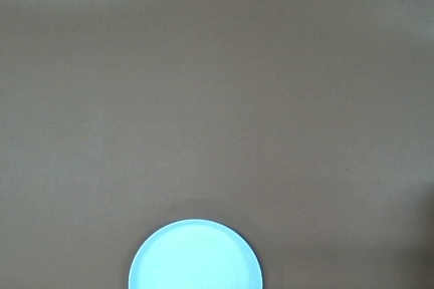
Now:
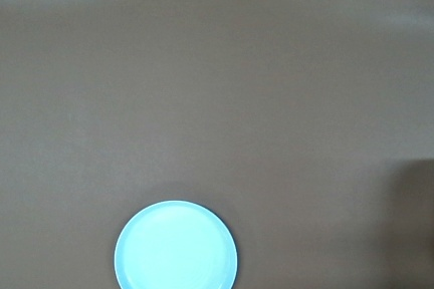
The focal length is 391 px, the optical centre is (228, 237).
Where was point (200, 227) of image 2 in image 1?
[222, 248]
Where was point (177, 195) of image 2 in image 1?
[199, 213]
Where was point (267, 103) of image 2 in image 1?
[299, 118]
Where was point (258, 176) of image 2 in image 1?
[287, 195]
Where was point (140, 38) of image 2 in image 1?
[165, 45]
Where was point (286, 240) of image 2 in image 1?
[315, 265]
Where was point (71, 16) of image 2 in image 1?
[93, 20]
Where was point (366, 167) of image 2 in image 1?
[403, 189]
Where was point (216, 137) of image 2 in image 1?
[243, 153]
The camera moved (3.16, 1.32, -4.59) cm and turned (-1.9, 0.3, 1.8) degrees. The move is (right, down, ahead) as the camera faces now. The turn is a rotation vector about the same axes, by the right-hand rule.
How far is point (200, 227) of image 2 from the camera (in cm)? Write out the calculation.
Match in image 1: (222, 248)
Lens distortion: small
Corrected for the turn = (222, 248) rotated by (1.9, -0.3, -1.8) degrees = (220, 235)
Shift in x = 220 - 200 = 20 px
Pixels from centre = 220 - 228 = -8 px
Depth = (focal length × move right - pixels from centre × move ahead) / shift = (391 × 3.16 - (-8) × (-4.59)) / 20 = (1235.56 - 36.72) / 20 = 1198.84 / 20 = 59.9 cm
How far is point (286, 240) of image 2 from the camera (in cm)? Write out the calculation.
Match in image 1: (315, 265)
Lens distortion: small
Corrected for the turn = (315, 265) rotated by (1.9, -0.3, -1.8) degrees = (313, 249)
Shift in x = 313 - 286 = 27 px
Pixels from centre = 313 - 228 = 85 px
Depth = (focal length × move right - pixels from centre × move ahead) / shift = (391 × 3.16 - 85 × (-4.59)) / 27 = (1235.56 - (-390.15)) / 27 = 1625.71 / 27 = 60.2 cm
